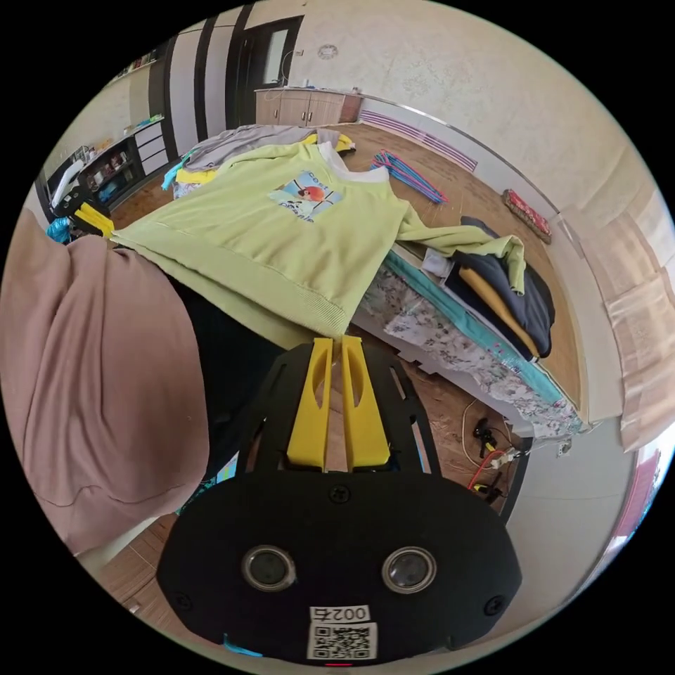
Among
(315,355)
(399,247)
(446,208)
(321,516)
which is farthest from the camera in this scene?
(446,208)

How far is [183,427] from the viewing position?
0.14 m

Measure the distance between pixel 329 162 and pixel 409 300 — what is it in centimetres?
54.9

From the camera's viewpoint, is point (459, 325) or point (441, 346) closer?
point (459, 325)

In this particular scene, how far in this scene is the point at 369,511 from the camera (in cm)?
4.0

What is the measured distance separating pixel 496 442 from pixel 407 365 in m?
0.80

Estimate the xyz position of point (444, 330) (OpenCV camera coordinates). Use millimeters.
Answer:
(337, -33, 579)

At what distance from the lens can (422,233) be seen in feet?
1.38

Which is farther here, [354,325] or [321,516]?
[354,325]

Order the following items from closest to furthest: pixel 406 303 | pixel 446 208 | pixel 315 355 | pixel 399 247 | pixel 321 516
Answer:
pixel 321 516 → pixel 315 355 → pixel 399 247 → pixel 406 303 → pixel 446 208

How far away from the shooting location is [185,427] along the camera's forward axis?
0.14m

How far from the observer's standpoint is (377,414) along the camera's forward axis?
7.2 centimetres

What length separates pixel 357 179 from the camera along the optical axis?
0.53m

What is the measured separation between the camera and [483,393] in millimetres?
867

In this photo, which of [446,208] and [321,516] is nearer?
[321,516]

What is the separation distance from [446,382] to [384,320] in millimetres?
644

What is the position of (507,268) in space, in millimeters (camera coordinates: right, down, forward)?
(425, -182, 368)

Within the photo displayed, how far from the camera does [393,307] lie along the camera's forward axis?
62.7 centimetres

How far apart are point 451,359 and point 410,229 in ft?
1.55

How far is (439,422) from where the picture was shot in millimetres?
932

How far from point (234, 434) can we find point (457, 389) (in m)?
1.18

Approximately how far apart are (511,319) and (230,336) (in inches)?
22.80

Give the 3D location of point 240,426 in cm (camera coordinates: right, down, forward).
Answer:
(-11.6, 10.1, 20.0)
